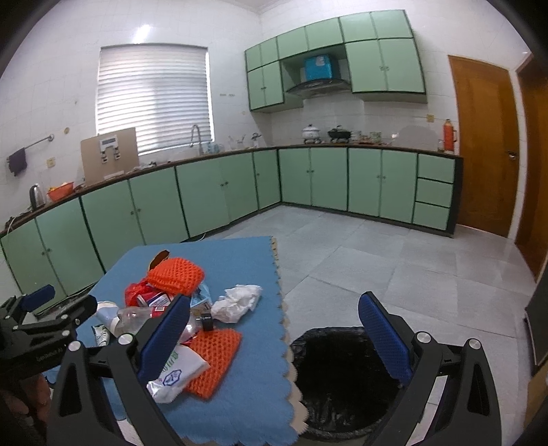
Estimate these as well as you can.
what depth is the surface at [281, 58] at
Use feet.
=> about 6.6 ft
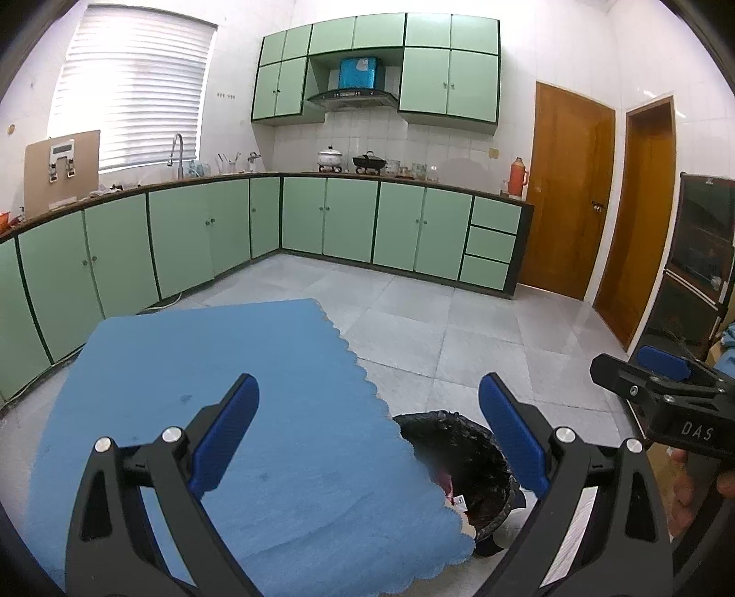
what depth is the surface at [557, 133] at
Use feet.
=> about 6.0 ft
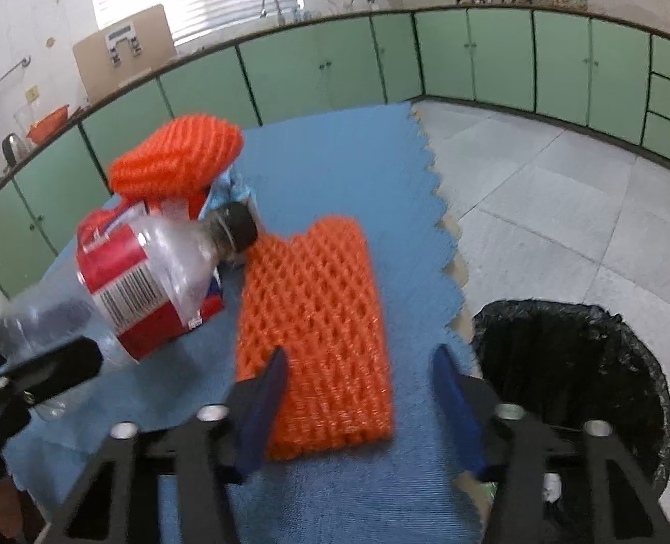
what depth is the surface at [484, 57] at
Use feet.
=> about 5.1 ft
